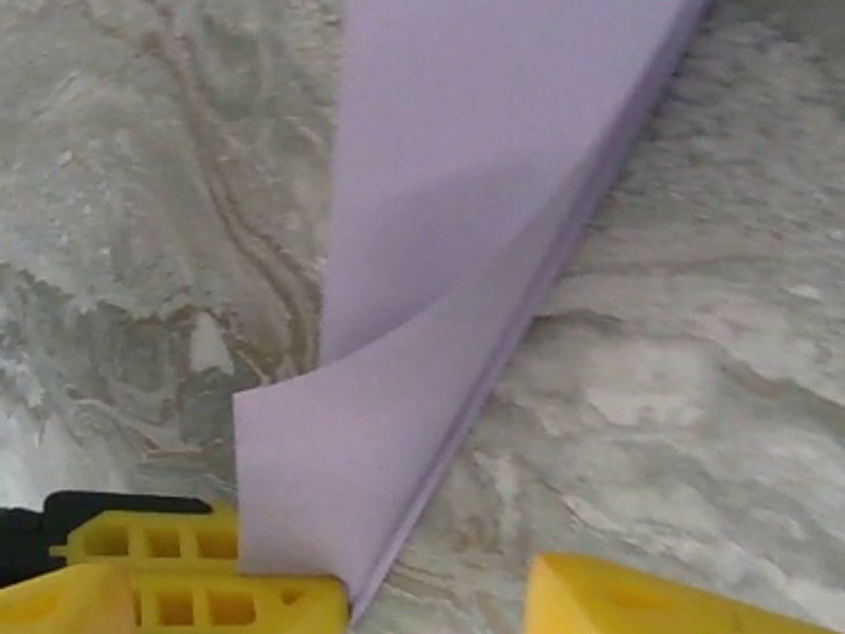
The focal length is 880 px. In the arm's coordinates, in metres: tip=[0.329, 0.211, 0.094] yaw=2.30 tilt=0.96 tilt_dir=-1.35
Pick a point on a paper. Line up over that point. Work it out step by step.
Paper: pixel (495, 97)
Where the gripper would land: (698, 471)
Error right in the picture ≈ -0.038 m
Error up in the picture ≈ 0.064 m
Picture right, in the arm's axes = (cos(yaw), sin(yaw)) = (cos(2.30), sin(2.30)) = (-0.666, 0.746)
Picture up, in the arm's axes = (-sin(yaw), cos(yaw)) = (-0.746, -0.666)
Move = error right * picture right + error up * picture up = -0.038 * (-0.666, 0.746) + 0.064 * (-0.746, -0.666) = (-0.022, -0.071) m
Goal = tip + move = (0.329, 0.211) + (-0.022, -0.071) = (0.307, 0.140) m
Distance to move = sqrt((-0.022)^2 + (-0.071)^2) = 0.074 m
Lined up already (within 0.02 m)? 0.074 >= 0.02, so no
